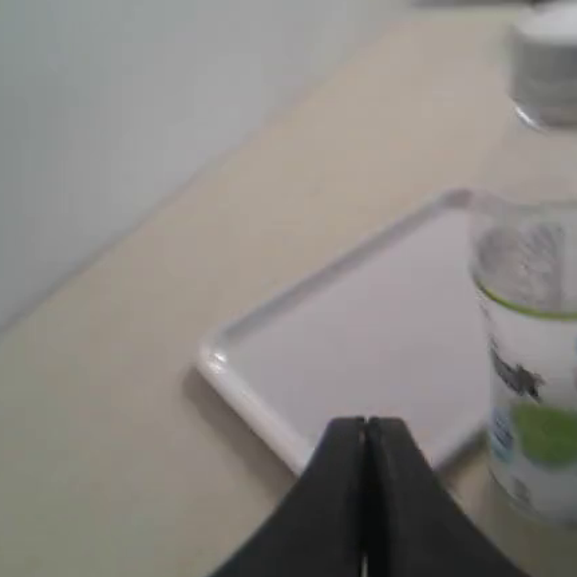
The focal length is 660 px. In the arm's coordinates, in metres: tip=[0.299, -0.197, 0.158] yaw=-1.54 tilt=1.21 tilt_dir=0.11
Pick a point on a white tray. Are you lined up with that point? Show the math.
White tray: at (378, 335)
Spot straight below the gripper: below the picture
Gap right in the picture ≈ -0.035 m
Gap up in the picture ≈ 0.226 m
Picture right, in the arm's axes = (cos(yaw), sin(yaw)) = (cos(-1.54), sin(-1.54)) = (0.031, -1.000)
Picture up, in the arm's axes = (-sin(yaw), cos(yaw)) = (1.000, 0.031)
Move = gap right × picture right + gap up × picture up = -0.035 × (0.031, -1.000) + 0.226 × (1.000, 0.031) = (0.225, 0.042) m
Goal = tip + move = (0.299, -0.197) + (0.225, 0.042) = (0.524, -0.155) m
Distance to move = √(0.225² + 0.042²) = 0.229 m
Lined up (within 0.02 m)? 0.229 ≥ 0.02, so no
